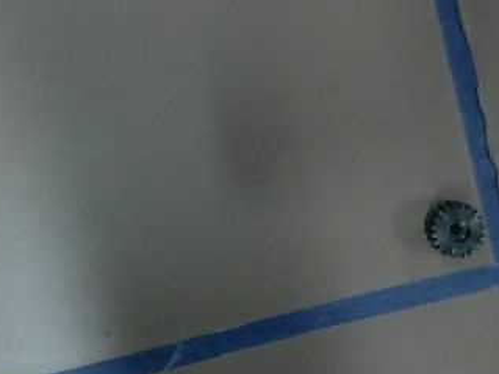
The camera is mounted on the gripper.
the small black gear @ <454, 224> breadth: 2.3 centimeters.
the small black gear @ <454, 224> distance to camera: 28.9 centimeters.
